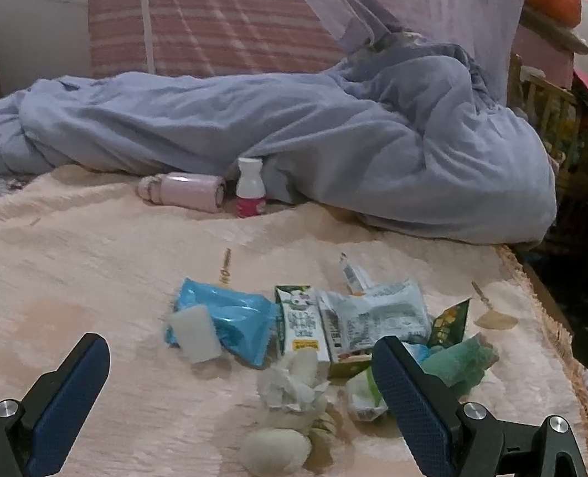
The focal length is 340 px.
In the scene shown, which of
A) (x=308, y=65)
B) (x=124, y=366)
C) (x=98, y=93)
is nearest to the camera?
(x=124, y=366)

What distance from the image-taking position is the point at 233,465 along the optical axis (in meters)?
0.238

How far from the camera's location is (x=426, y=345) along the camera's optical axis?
351 millimetres

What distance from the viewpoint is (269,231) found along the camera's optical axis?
525 millimetres

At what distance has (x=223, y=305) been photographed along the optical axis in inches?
14.55

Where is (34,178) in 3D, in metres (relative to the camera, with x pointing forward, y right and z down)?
(0.639, -0.615, -0.153)

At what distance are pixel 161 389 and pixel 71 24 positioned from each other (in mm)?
1787

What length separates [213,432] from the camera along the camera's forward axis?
0.265 m

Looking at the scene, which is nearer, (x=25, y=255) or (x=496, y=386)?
(x=496, y=386)

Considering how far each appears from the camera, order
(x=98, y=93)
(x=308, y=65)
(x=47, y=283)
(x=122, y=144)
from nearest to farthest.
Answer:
1. (x=47, y=283)
2. (x=122, y=144)
3. (x=98, y=93)
4. (x=308, y=65)

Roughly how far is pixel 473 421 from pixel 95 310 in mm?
412

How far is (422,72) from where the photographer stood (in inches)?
20.58

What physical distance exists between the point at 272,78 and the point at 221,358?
1.711 feet

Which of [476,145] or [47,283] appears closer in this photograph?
[47,283]

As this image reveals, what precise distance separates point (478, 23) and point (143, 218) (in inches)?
30.44

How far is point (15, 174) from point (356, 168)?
81.5 centimetres

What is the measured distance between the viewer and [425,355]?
0.318 meters

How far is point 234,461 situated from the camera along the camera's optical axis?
0.796 feet

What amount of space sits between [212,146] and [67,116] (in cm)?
37.6

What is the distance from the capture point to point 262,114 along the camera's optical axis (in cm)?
54.9

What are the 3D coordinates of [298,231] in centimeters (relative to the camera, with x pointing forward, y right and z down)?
(54.6, 0.7, -1.1)

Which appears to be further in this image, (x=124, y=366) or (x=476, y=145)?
(x=476, y=145)

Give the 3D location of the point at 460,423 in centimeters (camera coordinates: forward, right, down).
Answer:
(6.9, 4.4, 4.5)
